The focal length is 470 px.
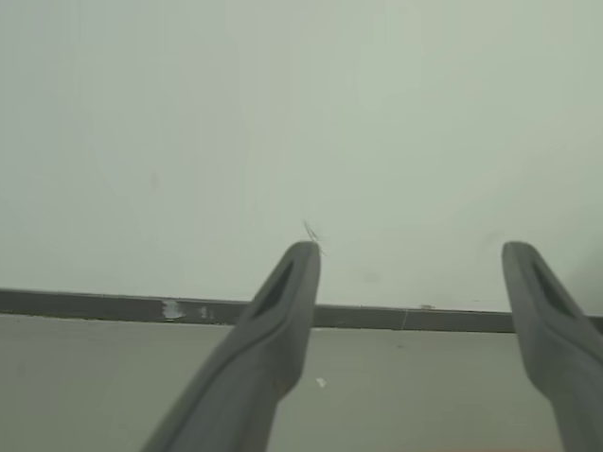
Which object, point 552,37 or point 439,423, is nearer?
point 552,37

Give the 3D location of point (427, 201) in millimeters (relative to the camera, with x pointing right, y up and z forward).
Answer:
(169, 31, 617)

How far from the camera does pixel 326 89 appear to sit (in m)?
0.540

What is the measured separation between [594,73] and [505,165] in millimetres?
160

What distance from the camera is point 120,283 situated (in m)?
0.740

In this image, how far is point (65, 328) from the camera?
2.494 feet

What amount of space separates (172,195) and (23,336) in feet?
0.996

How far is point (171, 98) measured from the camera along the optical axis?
567mm

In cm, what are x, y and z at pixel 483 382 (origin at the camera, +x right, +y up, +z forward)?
(27.0, -24.0, 67.3)

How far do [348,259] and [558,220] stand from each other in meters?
0.314

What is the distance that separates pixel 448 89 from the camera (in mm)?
522

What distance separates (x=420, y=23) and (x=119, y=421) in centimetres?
59.4

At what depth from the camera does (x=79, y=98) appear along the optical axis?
580 millimetres

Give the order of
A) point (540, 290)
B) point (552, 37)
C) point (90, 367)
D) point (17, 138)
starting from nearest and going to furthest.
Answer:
point (540, 290) → point (552, 37) → point (17, 138) → point (90, 367)

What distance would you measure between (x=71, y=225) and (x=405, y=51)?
48.5cm

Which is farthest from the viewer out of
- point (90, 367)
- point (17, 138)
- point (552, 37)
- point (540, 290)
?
point (90, 367)

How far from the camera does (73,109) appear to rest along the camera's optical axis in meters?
0.588

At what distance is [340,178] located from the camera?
0.608 m

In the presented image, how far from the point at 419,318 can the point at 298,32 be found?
0.474 metres

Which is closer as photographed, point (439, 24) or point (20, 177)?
point (439, 24)

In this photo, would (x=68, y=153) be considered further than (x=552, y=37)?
Yes

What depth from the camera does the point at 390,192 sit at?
615 millimetres

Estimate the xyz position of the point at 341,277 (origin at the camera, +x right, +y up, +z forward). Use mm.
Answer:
(60, -78, 709)
